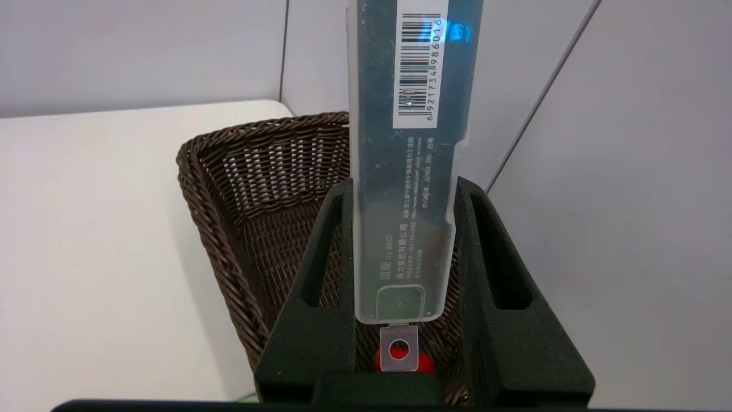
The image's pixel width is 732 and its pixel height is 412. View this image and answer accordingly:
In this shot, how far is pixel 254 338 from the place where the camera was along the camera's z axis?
0.698 feet

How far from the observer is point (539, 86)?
0.799 feet

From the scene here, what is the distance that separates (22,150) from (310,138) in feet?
1.041

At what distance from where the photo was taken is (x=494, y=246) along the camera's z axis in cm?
9.5

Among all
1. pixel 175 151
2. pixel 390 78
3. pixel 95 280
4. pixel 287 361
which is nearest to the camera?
pixel 287 361

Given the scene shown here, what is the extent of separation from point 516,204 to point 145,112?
48.5 cm

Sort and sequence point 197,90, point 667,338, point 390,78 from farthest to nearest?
point 197,90 → point 667,338 → point 390,78

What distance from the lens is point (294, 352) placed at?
2.67 inches

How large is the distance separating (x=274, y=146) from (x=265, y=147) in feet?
0.033

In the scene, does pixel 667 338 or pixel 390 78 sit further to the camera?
pixel 667 338

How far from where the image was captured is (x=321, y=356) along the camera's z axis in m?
0.067

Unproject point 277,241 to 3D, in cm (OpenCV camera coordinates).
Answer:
(-9.3, 3.3, 38.1)

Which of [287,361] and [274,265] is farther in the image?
[274,265]

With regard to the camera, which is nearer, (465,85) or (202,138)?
(465,85)

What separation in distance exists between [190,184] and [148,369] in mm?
142

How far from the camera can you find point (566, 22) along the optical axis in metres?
0.221

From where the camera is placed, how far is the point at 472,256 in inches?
3.49

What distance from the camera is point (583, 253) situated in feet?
0.799

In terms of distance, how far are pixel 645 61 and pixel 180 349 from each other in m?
0.364

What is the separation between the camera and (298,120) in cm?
37.7

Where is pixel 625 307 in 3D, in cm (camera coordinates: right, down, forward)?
(15.9, 6.1, 22.8)

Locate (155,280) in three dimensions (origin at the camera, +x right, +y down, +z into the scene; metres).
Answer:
(-0.190, 0.064, 0.329)
